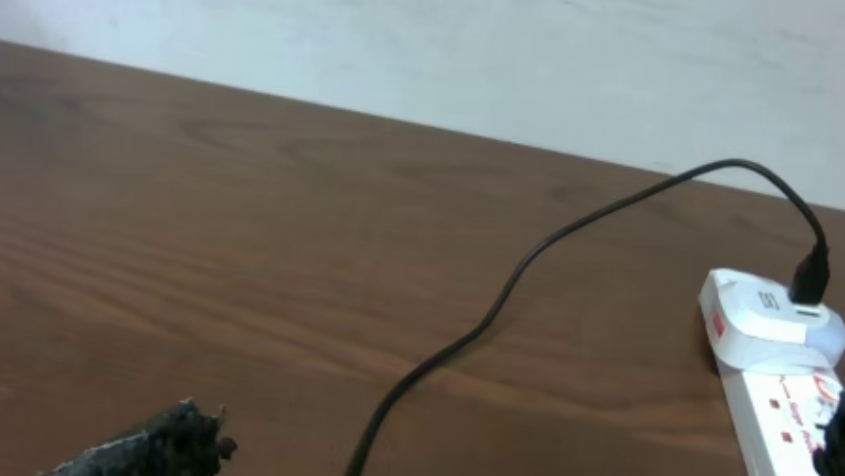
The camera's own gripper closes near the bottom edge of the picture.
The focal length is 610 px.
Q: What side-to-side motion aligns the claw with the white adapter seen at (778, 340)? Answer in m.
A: It's 0.142 m to the right.
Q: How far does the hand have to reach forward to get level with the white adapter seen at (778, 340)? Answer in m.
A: Roughly 0.198 m.
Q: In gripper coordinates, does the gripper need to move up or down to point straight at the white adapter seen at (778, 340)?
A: Go down.
